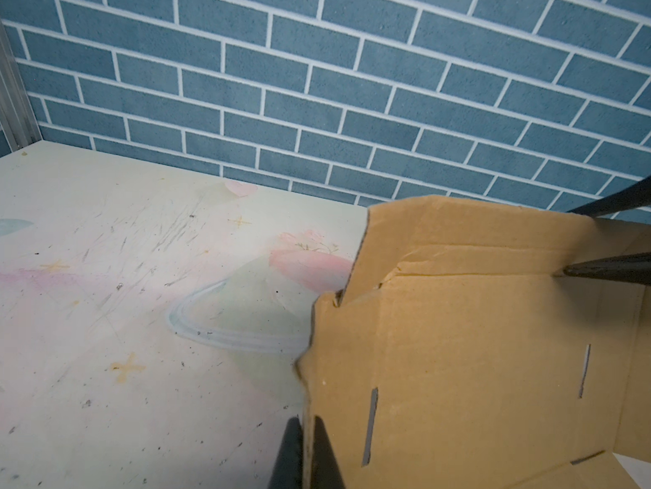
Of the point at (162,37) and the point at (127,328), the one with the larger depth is the point at (162,37).
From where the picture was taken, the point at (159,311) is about 9.6 in away.
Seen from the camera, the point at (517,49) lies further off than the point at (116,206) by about 3.4 in.
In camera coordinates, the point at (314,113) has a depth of 18.1 in.
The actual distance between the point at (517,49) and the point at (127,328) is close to 22.4 in.
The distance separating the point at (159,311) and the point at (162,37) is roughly 14.6 in.
